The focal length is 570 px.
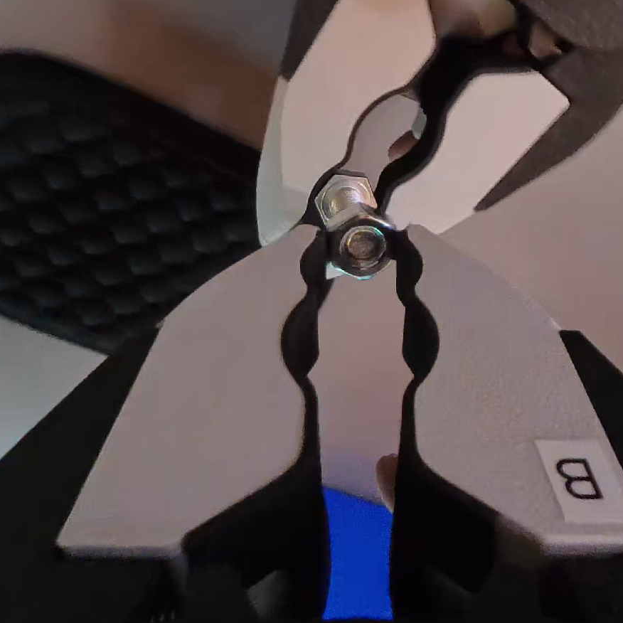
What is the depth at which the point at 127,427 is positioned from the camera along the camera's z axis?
0.266 ft

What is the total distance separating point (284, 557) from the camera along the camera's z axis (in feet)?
0.26

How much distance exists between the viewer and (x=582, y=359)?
3.38 inches

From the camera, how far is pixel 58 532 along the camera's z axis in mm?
70

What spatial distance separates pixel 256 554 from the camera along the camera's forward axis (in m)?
0.07

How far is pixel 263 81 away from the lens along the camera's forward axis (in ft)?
0.81

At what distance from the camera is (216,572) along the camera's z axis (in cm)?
6.4

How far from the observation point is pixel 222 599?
0.06 meters

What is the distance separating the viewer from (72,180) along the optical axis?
252mm
